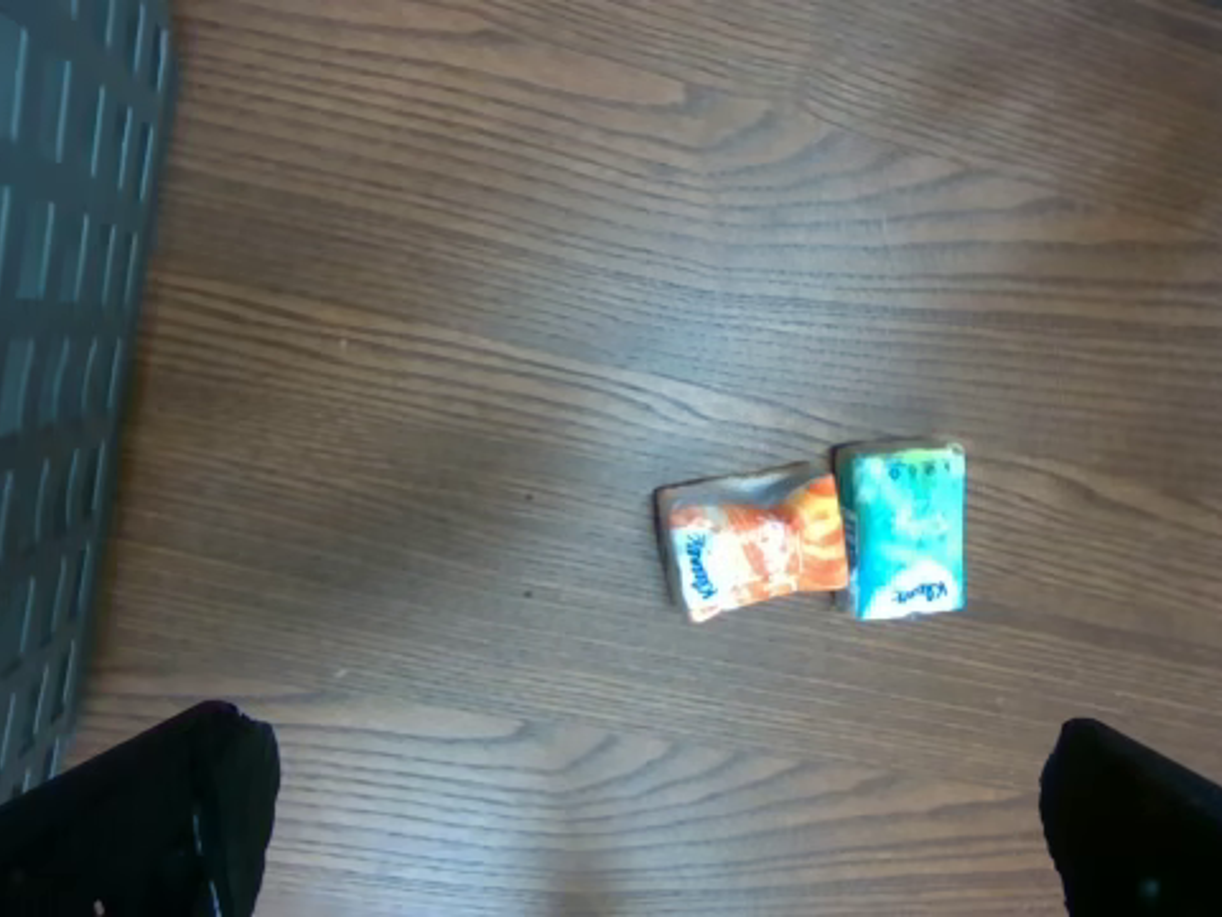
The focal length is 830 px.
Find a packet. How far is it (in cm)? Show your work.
Position in the image: (752, 533)
Edge pixels: (666, 558), (841, 523)
Size in the image = sqrt((841 - 666)**2 + (558 - 523)**2) = 178 px
Actual size ~ 7.4 cm
Distance from the camera = focal length * actual size / size in the image = 830 * 7.4 / 178 = 34.5 cm
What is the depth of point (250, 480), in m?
0.34
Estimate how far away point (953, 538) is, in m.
0.36
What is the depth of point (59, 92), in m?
0.21
